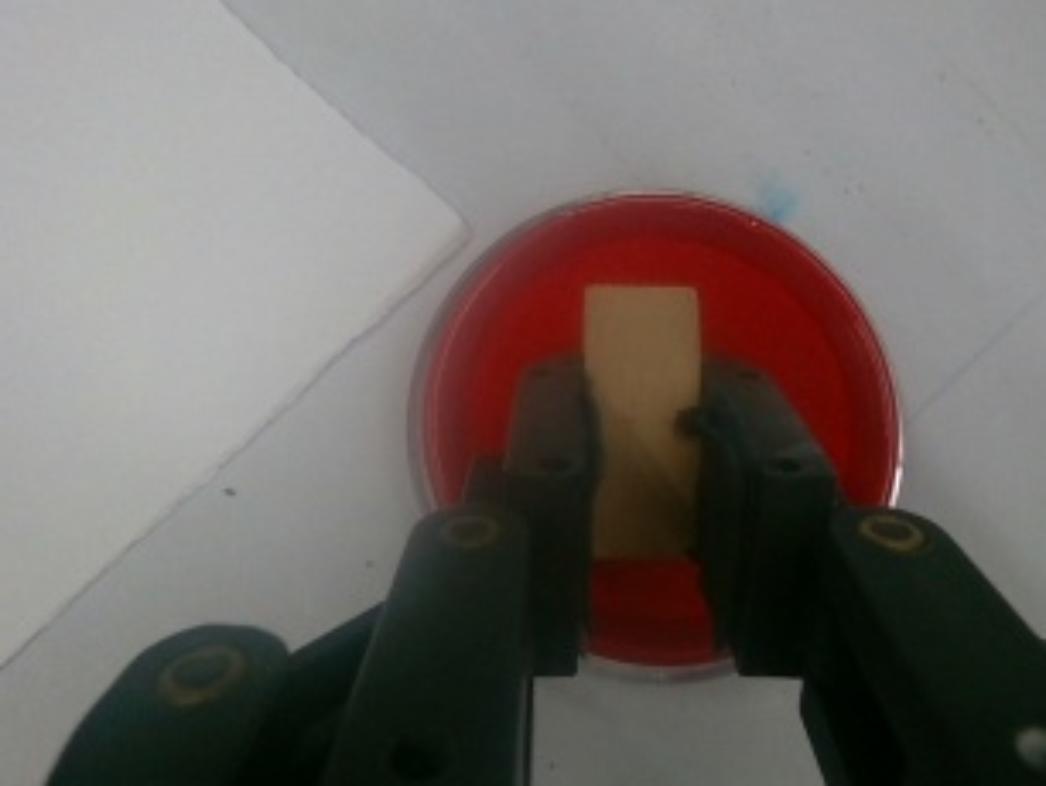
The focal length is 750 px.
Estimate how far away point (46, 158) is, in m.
0.137
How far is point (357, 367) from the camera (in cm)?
13.1
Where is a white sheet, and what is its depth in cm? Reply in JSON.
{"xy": [141, 234], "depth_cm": 13.4}
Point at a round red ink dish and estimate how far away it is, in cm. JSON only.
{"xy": [644, 237], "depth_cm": 12.5}
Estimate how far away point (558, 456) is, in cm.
7.7
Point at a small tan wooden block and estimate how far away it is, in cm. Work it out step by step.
Position in the image: (640, 319)
Opposite edges: (642, 288), (642, 555)
Size in the image = 555 − 288 = 267 px
Actual size ≈ 3.3 cm
Depth = focal length × actual size / size in the image = 750 × 3.3 / 267 = 9.3 cm
